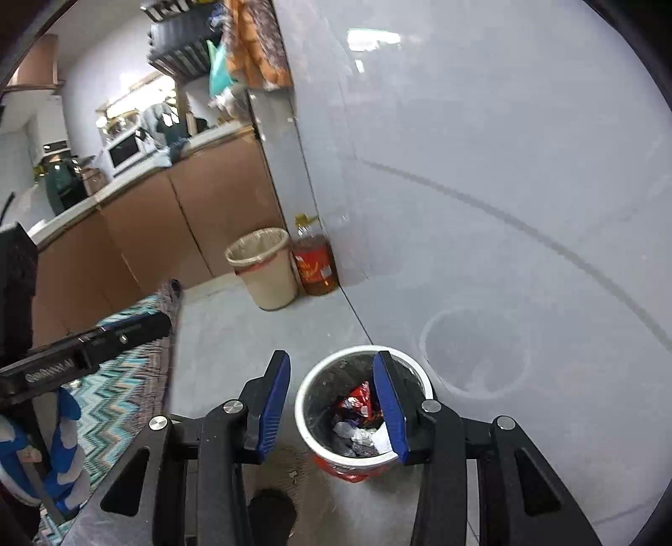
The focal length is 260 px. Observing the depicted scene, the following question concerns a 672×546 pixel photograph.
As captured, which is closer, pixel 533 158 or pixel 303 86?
pixel 533 158

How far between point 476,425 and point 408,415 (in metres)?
0.026

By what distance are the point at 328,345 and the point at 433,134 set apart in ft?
2.567

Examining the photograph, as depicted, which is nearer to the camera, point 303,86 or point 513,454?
point 513,454

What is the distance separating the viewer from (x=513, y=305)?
181mm

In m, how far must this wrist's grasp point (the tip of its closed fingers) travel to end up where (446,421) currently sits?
0.069

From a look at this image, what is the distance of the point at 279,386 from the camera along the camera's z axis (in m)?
0.098

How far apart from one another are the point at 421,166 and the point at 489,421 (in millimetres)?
319

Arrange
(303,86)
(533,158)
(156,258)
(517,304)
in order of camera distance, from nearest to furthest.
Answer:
(533,158), (517,304), (303,86), (156,258)

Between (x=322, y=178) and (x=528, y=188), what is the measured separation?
2.256 feet

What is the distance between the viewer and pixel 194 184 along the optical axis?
0.993 meters

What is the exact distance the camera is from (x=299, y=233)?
1.015 m

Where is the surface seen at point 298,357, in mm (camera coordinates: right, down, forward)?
(-117, 228, 878)

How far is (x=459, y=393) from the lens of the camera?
32.8cm

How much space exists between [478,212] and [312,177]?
31.58 inches

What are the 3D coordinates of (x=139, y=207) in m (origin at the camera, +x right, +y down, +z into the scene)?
(-0.936, -0.412, 0.950)

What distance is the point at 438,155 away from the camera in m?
0.207

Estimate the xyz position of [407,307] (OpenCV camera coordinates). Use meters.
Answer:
(0.133, 0.027, 0.445)

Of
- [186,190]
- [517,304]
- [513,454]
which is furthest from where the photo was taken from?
[186,190]

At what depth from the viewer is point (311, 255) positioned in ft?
3.330

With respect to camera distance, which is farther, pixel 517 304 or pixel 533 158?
pixel 517 304

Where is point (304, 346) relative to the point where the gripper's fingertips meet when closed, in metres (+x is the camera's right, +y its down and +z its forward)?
(-0.099, 0.160, 0.786)

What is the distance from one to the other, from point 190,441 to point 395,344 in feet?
1.848

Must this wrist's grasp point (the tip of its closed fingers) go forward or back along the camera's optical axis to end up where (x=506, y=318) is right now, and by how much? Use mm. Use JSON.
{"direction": "forward", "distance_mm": 65}

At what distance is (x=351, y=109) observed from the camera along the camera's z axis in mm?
344

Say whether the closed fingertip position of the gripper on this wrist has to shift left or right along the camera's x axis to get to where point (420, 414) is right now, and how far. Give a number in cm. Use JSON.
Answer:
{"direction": "right", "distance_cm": 2.9}

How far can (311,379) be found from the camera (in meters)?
0.487
